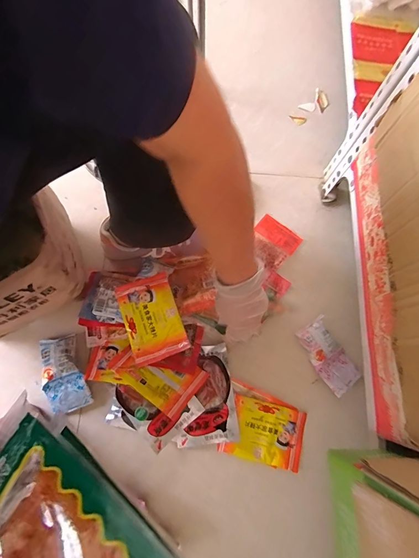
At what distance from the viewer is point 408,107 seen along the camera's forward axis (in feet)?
1.324

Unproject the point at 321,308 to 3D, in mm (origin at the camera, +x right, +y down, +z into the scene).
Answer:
(227, 59, 650)

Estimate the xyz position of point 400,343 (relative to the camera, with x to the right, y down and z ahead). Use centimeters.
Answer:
(23.1, 7.8, 38.7)

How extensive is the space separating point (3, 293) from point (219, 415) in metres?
0.412

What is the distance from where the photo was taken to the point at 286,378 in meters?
0.626

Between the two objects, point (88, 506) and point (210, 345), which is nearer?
point (88, 506)

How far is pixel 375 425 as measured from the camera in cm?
47.3

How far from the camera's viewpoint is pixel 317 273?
68.4 centimetres

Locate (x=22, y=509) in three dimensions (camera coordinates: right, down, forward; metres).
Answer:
(-0.097, 0.119, 0.166)

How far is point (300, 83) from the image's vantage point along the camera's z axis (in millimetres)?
838

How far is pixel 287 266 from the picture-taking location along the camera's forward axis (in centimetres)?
69.6

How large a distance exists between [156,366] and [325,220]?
1.619 feet

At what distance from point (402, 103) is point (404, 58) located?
0.102 metres

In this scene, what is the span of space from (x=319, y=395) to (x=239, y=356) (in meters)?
0.172

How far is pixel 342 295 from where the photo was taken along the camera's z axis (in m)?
0.662

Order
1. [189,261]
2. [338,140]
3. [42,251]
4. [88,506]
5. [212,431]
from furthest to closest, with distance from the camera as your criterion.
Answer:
[338,140], [189,261], [212,431], [42,251], [88,506]

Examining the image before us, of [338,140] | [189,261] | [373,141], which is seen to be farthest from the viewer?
[338,140]

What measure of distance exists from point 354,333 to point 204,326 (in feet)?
0.977

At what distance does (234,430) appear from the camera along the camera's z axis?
0.583 meters

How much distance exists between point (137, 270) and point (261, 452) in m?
0.417

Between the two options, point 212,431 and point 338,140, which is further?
point 338,140

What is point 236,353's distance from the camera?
629mm

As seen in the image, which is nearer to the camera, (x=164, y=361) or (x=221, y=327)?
(x=221, y=327)
